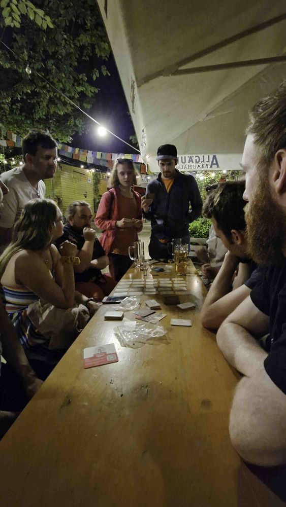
[request] In this picture, how far from the camera is the person leaning on table near x=234, y=257? (in m)
[reply] 1.35 m
[request] The blonde woman near x=120, y=217 or the clear plastic bag near x=137, y=333: which one is farther away from the camera?
[reply] the blonde woman
[request] Checking: how far is the man wearing cap near x=170, y=204 from my camera right now? (in m)
[reply] 2.57 m
[request] depth of the beer glass with beer near x=181, y=258
(in m)
[reply] 1.89 m
[request] which is nearer, the spot at x=121, y=413 or the spot at x=45, y=287
[reply] the spot at x=121, y=413
[request] please estimate depth for the spot at x=284, y=104
(in m)
[reply] 0.76 m
[request] How far is the spot at x=284, y=104 to the blonde woman near x=120, y=217? (in m)
[reply] 1.90 m
